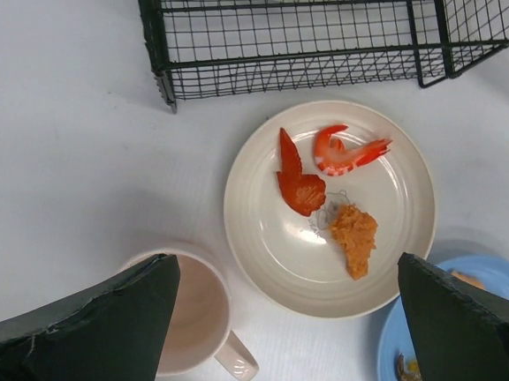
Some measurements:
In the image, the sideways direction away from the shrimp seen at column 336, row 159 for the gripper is left.
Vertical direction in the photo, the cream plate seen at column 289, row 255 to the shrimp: up.
